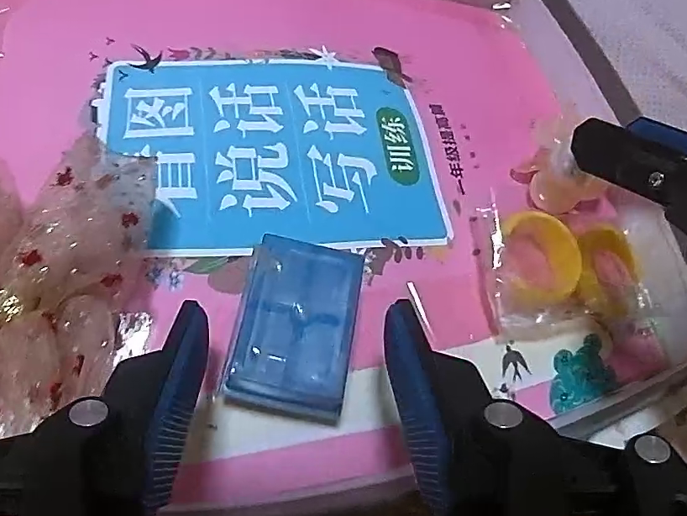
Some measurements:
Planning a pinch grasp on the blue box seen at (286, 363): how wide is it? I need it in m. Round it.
Around 0.03 m across.

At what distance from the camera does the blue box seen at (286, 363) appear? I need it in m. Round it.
0.12 m, roughly.

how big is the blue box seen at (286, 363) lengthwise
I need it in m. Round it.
Looks like 0.04 m.

